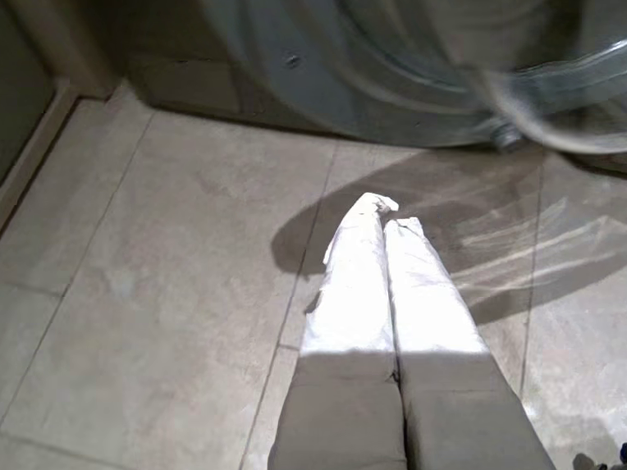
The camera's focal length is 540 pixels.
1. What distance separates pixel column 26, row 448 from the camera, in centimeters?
71.3 centimeters
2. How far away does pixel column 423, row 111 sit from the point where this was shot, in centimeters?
44.2 centimeters
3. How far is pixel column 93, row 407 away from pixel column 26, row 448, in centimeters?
9.8 centimeters
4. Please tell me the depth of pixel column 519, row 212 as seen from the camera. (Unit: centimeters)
82.5 centimeters
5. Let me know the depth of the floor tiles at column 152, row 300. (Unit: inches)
31.7 inches
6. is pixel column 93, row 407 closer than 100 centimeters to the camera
yes
